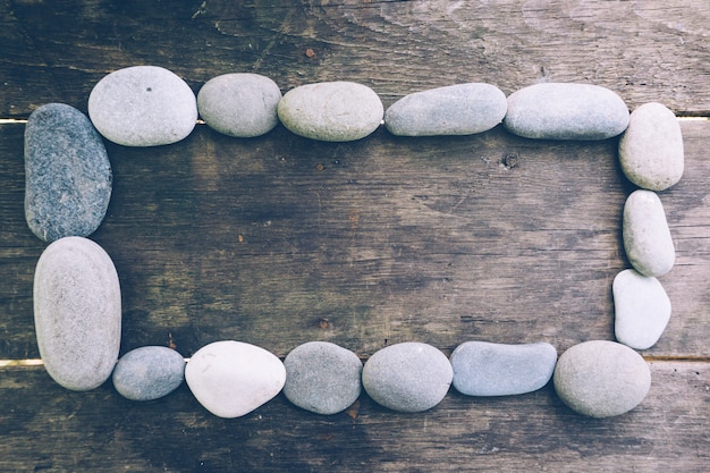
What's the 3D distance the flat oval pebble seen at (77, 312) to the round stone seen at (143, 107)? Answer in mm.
119 mm
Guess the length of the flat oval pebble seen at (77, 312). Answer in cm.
8 cm
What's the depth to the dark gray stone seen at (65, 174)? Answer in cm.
37 cm
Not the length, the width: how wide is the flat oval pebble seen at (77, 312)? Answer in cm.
5 cm
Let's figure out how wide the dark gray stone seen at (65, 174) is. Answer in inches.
2 in
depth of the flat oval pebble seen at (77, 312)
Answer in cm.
36 cm
